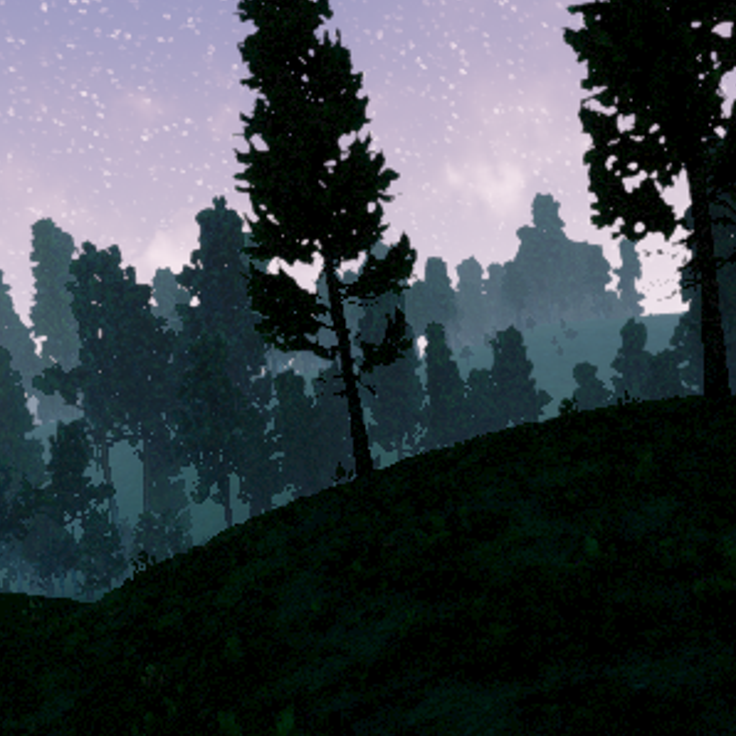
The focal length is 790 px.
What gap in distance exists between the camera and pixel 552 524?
12.2 meters

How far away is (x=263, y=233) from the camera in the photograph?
23.3 meters

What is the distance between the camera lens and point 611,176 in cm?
1866

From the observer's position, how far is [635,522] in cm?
1110

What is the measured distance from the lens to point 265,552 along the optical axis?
17557 mm

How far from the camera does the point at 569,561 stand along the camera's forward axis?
10410 millimetres

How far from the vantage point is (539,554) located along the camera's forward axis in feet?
36.7

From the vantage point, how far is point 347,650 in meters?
10.6

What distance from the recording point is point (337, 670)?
392 inches
